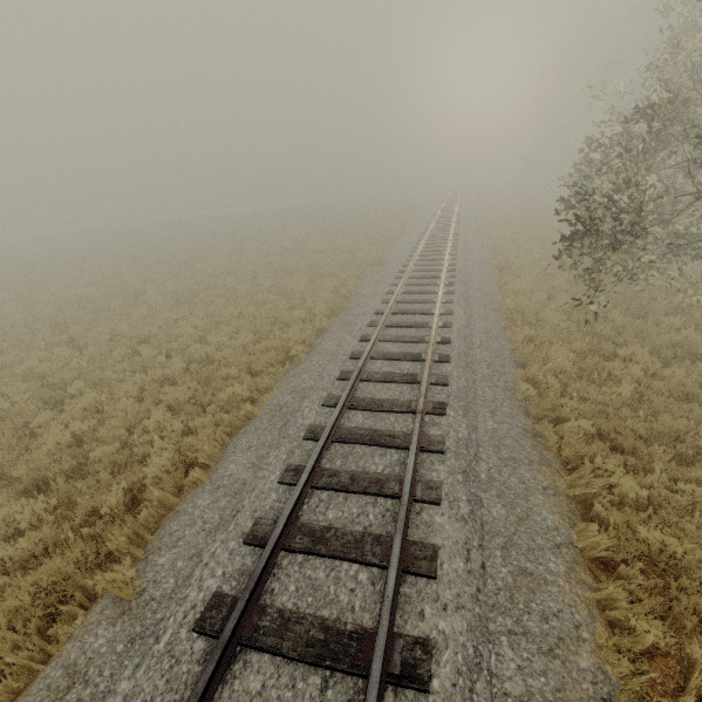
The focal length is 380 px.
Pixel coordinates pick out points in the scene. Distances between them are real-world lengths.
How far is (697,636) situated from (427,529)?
312 cm

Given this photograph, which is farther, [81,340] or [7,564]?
[81,340]

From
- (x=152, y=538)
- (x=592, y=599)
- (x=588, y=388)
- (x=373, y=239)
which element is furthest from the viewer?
(x=373, y=239)

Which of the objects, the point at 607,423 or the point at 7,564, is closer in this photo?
the point at 7,564

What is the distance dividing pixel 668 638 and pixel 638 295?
12423 millimetres

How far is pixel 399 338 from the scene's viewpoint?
1037cm

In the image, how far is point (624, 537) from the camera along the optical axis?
4871mm

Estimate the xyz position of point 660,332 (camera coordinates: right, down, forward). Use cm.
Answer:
(874, -52, 1052)

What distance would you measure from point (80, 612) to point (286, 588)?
252cm

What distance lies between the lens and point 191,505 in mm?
5817

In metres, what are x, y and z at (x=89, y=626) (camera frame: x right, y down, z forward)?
(-3.04, 3.21, 4.32)

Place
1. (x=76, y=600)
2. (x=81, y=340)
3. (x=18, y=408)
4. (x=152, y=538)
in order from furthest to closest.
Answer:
(x=81, y=340) > (x=18, y=408) > (x=152, y=538) > (x=76, y=600)

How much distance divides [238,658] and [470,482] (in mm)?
3684

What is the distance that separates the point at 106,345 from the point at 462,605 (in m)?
13.8

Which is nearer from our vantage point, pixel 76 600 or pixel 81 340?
pixel 76 600

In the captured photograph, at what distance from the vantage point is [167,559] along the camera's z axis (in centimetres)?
499

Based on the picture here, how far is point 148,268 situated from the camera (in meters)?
24.7

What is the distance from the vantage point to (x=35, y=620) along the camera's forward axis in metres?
4.67

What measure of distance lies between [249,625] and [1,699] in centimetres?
277

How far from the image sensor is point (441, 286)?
13.8 m

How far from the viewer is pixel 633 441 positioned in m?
6.13
